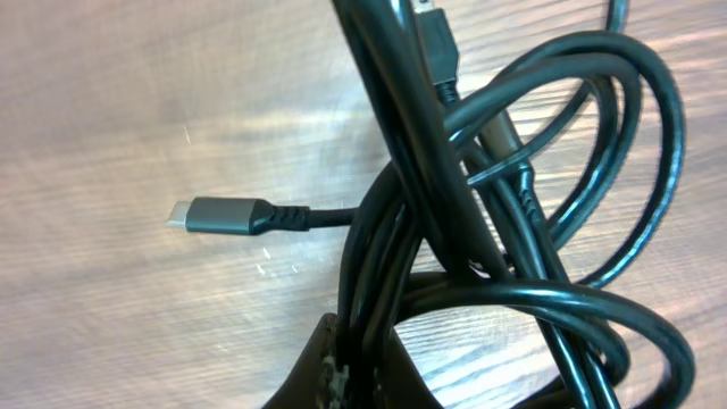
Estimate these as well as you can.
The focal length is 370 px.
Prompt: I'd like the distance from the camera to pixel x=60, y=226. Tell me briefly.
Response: 0.225 m.

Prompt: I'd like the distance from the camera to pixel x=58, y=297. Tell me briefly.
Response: 0.222 m.

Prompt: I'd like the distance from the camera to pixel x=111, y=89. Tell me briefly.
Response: 0.230 m.

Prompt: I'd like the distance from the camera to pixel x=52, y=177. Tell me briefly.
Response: 0.227 m.

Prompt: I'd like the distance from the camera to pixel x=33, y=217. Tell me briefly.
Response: 0.225 m.

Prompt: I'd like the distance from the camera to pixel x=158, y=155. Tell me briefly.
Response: 0.228 m.

